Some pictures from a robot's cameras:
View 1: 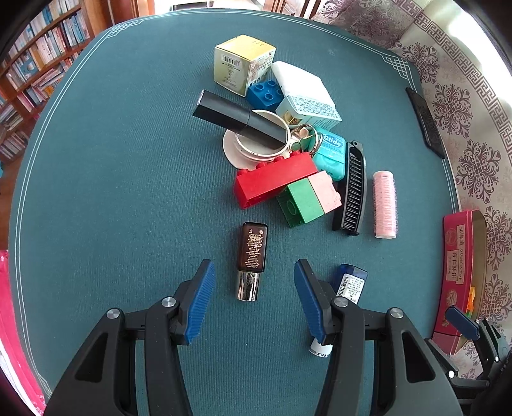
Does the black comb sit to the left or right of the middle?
right
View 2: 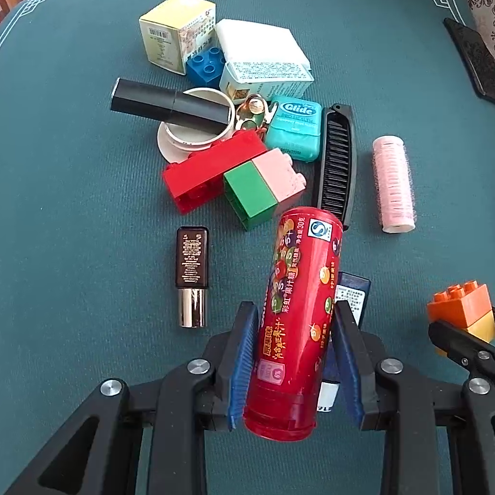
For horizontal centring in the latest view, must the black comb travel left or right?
left
